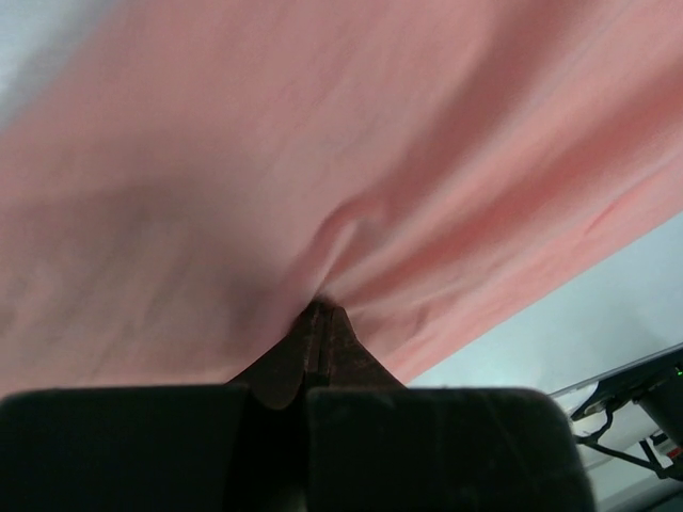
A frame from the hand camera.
- Measure how far point [593, 62] and point [288, 290] are from each other. In centimeters, please. Tell me briefly.
- Between point [593, 62] and point [288, 290], the distance is 11.0 cm.
- Please tell me the depth of point [44, 481] as seen from the camera. In centimeters, please. Tell me briefly.
- In this image, the depth of point [44, 481] is roughly 3.0 cm.
- Please compute the straight-line distance between point [272, 100] and point [44, 481]. In centimeters, please. Tell me briefly.
- The distance separating point [272, 100] and point [44, 481] is roughly 7.9 cm.
